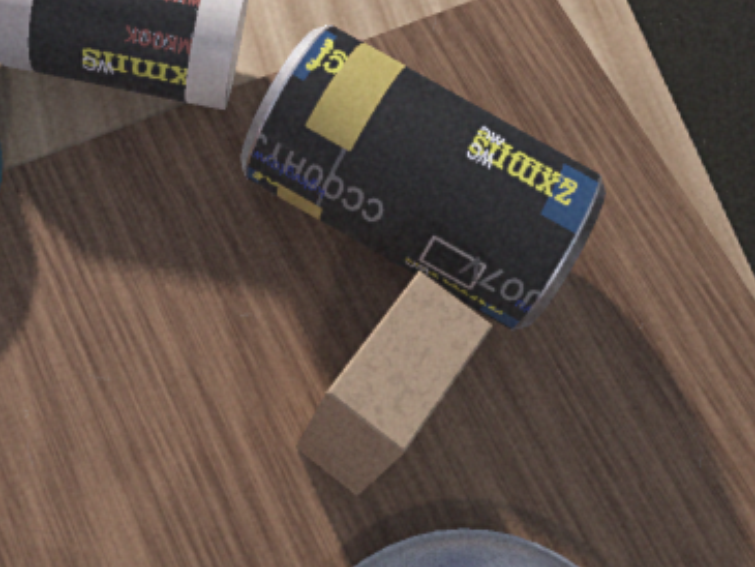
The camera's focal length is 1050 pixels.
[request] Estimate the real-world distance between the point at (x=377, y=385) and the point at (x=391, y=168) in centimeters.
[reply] 8.5 cm.
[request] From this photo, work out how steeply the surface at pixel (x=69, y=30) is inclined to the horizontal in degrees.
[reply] 48 degrees.
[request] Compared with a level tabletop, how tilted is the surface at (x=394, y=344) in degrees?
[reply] 0 degrees.
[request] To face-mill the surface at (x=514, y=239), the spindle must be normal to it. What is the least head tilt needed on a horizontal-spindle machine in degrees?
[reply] 57 degrees.
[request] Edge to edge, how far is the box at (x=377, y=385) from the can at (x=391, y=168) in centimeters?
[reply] 2.3 cm.
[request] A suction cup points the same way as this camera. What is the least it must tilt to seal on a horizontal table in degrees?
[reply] 22 degrees.
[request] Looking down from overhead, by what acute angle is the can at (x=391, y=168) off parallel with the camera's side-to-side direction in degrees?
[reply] 28 degrees.
